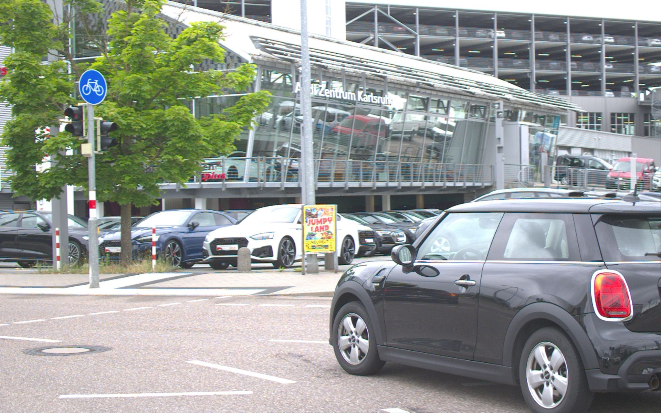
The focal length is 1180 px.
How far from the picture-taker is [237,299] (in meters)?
17.8

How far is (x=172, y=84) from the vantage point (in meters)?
23.0

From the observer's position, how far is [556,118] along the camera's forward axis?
2822 inches

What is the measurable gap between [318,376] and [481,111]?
2141 inches

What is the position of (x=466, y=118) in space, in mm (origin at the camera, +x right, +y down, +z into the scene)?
(7012, -4235, 59748)

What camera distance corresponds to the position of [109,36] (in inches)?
924

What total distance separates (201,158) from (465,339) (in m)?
14.5

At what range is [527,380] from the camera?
7.54 meters

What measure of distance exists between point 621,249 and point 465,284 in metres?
1.43

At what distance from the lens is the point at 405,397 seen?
28.4 ft

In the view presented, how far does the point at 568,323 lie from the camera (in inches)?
284

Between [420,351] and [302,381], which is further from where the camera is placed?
[302,381]

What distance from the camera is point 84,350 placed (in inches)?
456

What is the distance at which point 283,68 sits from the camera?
144ft

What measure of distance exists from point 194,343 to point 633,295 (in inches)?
245

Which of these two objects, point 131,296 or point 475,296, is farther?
point 131,296

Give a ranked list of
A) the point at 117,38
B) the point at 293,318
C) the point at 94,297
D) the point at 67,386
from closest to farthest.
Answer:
1. the point at 67,386
2. the point at 293,318
3. the point at 94,297
4. the point at 117,38

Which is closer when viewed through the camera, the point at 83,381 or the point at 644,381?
the point at 644,381

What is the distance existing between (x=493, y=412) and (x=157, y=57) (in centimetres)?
1627

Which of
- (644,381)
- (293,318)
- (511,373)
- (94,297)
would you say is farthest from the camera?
(94,297)

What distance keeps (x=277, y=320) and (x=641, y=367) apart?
27.1 feet

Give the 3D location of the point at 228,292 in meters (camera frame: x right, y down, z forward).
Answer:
(-1.63, 1.46, 19.19)

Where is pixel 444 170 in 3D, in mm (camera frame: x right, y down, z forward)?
(5418, -1489, 54968)
